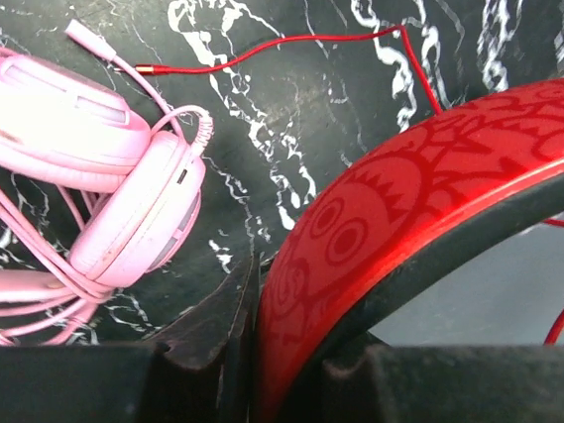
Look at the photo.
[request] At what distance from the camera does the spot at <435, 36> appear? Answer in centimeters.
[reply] 38.6 centimeters
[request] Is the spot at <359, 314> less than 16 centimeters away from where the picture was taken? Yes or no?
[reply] yes
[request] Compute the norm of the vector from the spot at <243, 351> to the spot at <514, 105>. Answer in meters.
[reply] 0.064 meters
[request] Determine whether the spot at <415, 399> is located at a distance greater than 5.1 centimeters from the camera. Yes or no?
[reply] no
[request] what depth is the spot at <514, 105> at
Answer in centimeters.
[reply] 7.6 centimeters
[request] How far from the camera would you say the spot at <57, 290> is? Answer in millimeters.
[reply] 271 millimeters
